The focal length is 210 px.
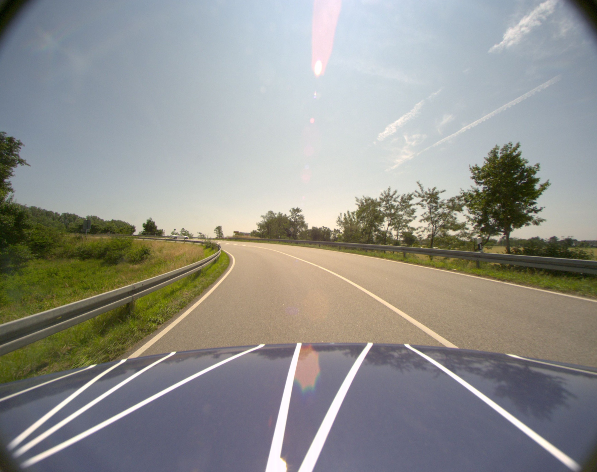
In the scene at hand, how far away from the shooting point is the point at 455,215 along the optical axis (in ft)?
57.7

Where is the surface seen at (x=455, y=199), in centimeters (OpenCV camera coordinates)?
(1272, -321, 1717)

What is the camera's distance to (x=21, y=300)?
16732 mm

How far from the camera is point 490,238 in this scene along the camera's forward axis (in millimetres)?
11802

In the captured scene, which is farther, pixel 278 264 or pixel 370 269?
pixel 278 264

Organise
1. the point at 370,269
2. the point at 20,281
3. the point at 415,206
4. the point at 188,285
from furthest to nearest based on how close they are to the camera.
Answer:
the point at 20,281
the point at 415,206
the point at 370,269
the point at 188,285

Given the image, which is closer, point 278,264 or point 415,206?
point 278,264

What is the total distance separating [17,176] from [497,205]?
43.5 m

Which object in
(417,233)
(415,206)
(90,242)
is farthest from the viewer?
(90,242)

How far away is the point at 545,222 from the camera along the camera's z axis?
11.2 m

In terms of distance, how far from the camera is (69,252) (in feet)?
135

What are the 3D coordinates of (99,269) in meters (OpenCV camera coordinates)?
(-29.62, 4.62, 31.04)

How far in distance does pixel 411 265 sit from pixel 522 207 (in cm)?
715

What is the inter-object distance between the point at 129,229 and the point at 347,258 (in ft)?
293

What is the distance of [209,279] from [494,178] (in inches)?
536

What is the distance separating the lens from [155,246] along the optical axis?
117 feet

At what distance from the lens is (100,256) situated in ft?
124

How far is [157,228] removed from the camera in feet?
247

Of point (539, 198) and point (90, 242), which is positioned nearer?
point (539, 198)

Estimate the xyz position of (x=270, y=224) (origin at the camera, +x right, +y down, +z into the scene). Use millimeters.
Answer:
(-6737, -3237, 49122)

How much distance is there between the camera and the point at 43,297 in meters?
16.3

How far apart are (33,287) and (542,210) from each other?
4002 cm

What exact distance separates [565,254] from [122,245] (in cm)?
4975
